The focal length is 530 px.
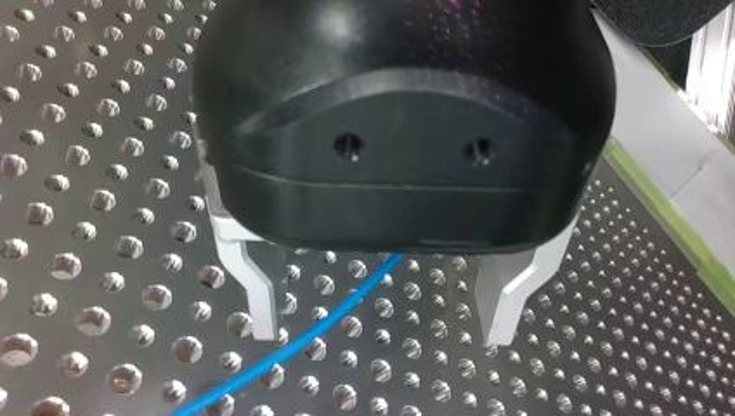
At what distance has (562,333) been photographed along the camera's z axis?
0.892 ft

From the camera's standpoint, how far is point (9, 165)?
0.567 feet

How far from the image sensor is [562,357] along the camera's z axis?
0.260 metres

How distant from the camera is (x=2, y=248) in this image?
0.160m
